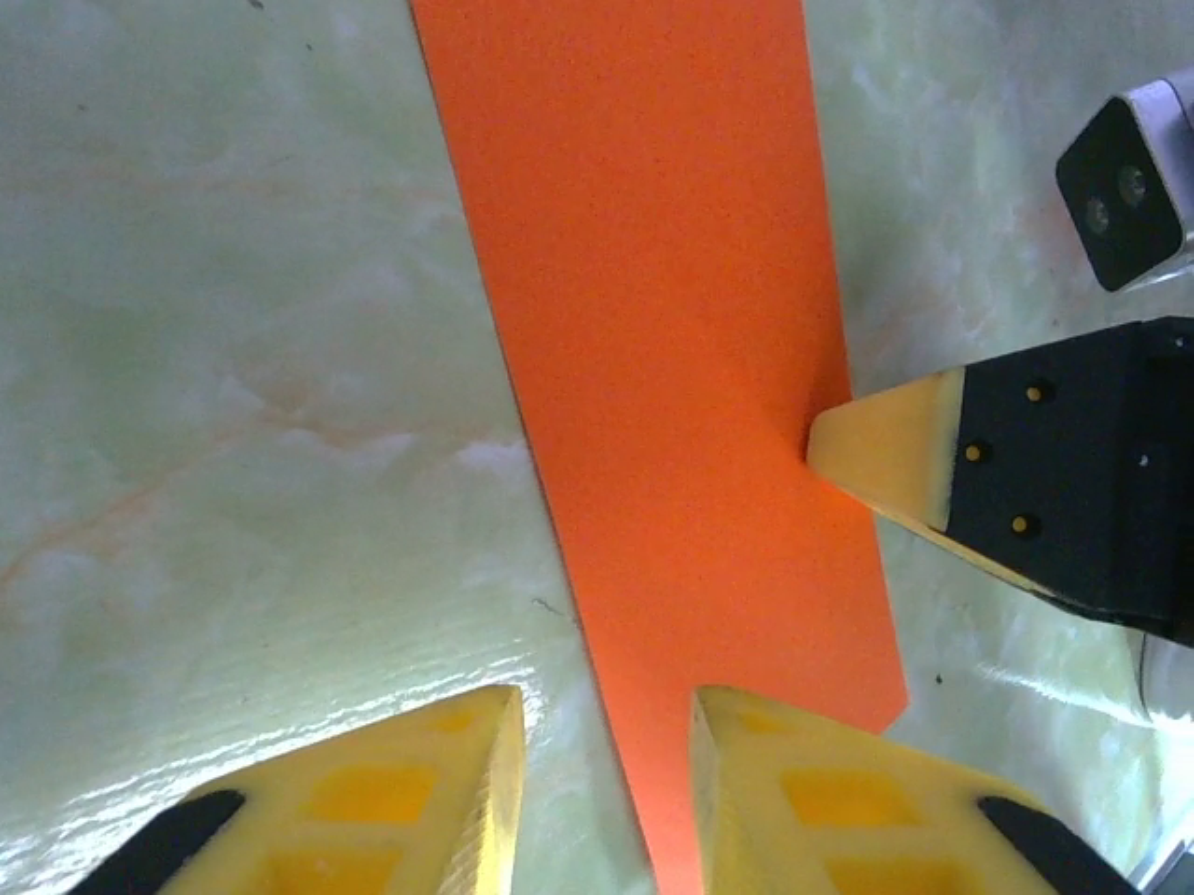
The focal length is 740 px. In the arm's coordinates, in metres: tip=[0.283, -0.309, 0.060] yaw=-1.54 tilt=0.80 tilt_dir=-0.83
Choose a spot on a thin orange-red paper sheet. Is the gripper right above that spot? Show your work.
Thin orange-red paper sheet: pixel (637, 153)
Going straight down, the gripper lands at: (451, 606)
Offset right in the picture ≈ 0.039 m
Offset up in the picture ≈ 0.089 m
Picture right, in the arm's axes = (cos(yaw), sin(yaw)) = (cos(-1.54), sin(-1.54)) = (0.031, -1.000)
Picture up, in the arm's axes = (-sin(yaw), cos(yaw)) = (1.000, 0.031)
Move = offset right · picture right + offset up · picture up = 0.039 · (0.031, -1.000) + 0.089 · (1.000, 0.031) = (0.090, -0.036) m
Goal = tip + move = (0.283, -0.309) + (0.090, -0.036) = (0.373, -0.345) m
Length of the move = √(0.090² + (-0.036)²) = 0.097 m
Lined up (within 0.02 m)? 0.097 ≥ 0.02, so no
